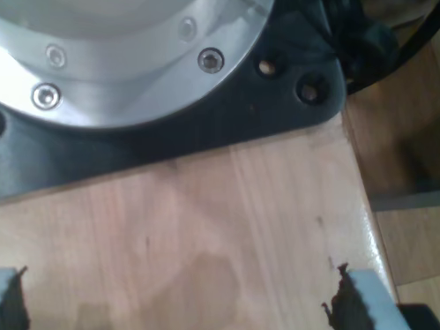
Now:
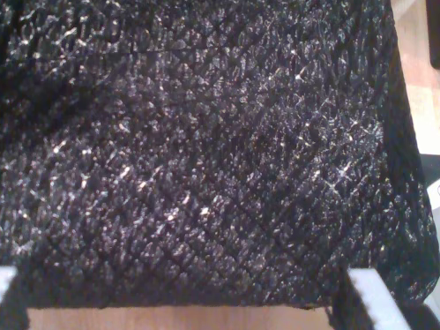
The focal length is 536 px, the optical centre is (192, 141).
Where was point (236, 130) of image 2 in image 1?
out of view
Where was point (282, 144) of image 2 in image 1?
out of view
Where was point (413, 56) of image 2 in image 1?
out of view
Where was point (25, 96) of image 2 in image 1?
out of view
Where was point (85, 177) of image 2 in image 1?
out of view
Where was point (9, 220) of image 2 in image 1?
out of view
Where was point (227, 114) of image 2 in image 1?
out of view
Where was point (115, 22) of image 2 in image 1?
out of view
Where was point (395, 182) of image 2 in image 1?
out of view
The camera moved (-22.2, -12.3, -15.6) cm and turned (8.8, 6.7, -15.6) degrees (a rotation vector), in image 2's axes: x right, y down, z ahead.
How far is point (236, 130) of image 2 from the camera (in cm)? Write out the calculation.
In image 1: out of view, so can't triangulate
Depth by eye ≈ 23.8 cm
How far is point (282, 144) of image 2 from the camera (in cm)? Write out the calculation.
In image 1: out of view, so can't triangulate
Depth by eye ≈ 24.2 cm
